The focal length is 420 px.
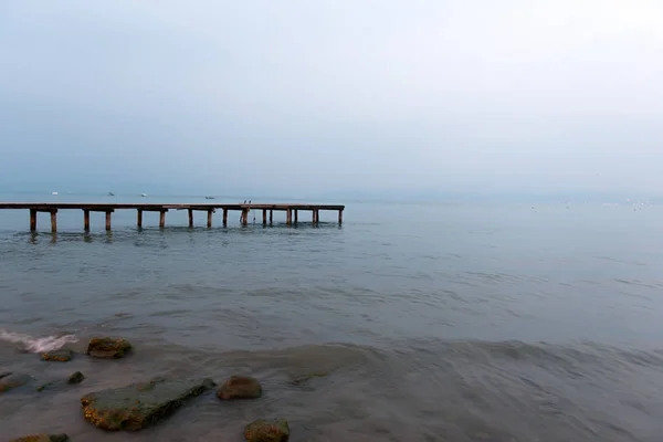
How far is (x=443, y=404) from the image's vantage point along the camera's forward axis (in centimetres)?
632

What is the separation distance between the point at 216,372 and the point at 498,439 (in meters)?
4.51

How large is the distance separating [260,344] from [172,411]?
3063 mm

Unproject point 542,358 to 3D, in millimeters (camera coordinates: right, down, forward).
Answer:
(4306, 2814, 8492)

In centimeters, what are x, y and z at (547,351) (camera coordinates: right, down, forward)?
(461, 279, 886)

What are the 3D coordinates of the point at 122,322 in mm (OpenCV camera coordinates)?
(-4882, 2357, 9680)

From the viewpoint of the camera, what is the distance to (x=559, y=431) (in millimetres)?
5723

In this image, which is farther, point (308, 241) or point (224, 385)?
point (308, 241)

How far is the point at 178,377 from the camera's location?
6879 millimetres

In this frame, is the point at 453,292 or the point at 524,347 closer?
the point at 524,347

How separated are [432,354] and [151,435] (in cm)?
543

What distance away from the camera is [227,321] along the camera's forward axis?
10.1 m

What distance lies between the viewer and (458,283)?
1611cm

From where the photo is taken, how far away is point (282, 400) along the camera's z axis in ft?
20.4

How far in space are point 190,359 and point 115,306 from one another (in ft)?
15.1

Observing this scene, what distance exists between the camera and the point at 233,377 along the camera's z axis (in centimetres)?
644

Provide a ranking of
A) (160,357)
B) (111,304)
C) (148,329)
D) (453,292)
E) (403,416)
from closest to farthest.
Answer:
(403,416) < (160,357) < (148,329) < (111,304) < (453,292)

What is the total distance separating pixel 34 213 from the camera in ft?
93.7

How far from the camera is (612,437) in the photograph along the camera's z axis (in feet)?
18.6

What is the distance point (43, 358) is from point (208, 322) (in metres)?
3.41

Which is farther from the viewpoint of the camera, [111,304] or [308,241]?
[308,241]

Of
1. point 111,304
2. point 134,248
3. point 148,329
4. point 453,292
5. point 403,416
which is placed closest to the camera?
point 403,416

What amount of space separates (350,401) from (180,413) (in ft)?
8.02
